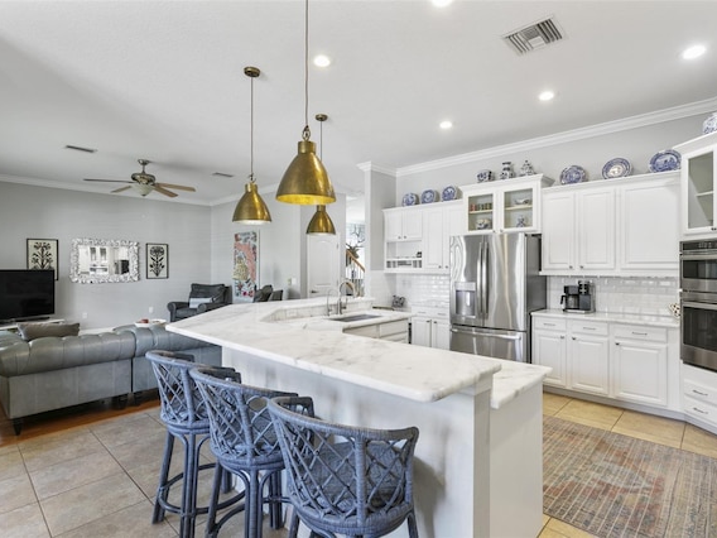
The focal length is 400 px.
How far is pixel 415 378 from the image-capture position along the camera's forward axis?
4.25 ft

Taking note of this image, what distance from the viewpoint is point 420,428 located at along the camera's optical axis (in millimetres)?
1573

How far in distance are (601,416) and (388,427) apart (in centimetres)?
297

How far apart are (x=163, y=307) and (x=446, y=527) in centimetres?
831

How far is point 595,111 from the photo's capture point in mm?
3785

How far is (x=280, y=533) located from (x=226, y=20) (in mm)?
2961

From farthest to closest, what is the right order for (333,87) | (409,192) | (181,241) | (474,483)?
(181,241)
(409,192)
(333,87)
(474,483)

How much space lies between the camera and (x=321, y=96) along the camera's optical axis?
11.5 ft

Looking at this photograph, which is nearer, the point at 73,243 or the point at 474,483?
the point at 474,483

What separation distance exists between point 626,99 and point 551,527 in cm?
349

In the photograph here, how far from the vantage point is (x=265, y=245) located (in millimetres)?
8120

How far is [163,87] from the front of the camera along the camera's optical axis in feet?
11.0

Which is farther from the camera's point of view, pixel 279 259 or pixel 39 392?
pixel 279 259

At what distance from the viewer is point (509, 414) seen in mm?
1684

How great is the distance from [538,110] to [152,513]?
4.38 meters

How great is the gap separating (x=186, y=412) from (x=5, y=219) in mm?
6789

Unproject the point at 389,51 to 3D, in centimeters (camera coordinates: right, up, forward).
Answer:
(22, 151, 277)

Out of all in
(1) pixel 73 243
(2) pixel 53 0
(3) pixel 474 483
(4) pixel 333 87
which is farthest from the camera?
(1) pixel 73 243

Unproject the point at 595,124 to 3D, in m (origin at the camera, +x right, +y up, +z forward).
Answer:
(2.49, 1.52, 4.11)

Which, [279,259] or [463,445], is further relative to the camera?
[279,259]

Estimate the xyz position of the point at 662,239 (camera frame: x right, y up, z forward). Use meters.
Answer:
(2.84, 0.28, 3.63)

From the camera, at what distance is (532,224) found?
4.46m

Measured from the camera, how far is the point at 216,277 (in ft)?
30.3
